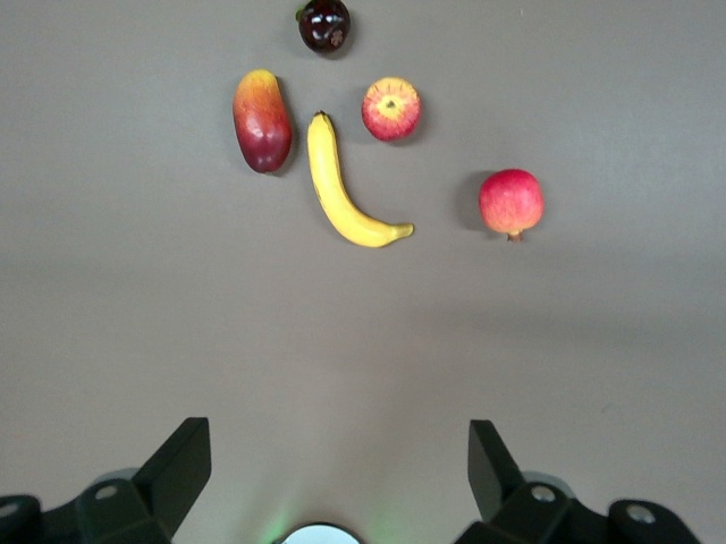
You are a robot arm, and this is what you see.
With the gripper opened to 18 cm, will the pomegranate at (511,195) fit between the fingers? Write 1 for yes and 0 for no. 1
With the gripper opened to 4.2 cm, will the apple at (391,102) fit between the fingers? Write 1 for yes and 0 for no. 0
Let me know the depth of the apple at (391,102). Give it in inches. Approximately 19.6 in.
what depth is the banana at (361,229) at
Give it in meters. Estimated at 0.562 m.
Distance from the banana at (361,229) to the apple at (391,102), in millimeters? They're about 156 mm apart.
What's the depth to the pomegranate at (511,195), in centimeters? It's about 50.4 cm away.
